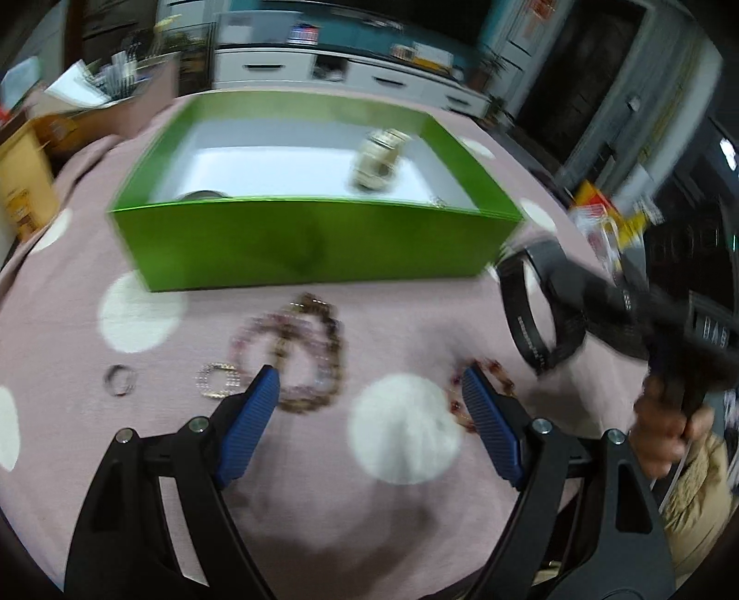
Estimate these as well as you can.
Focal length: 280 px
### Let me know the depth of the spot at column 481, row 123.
About 208.5 centimeters.

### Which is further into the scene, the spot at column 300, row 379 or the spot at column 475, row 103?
The spot at column 475, row 103.

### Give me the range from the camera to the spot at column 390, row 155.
About 27.8 centimeters.

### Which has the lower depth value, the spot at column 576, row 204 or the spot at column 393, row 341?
The spot at column 393, row 341.

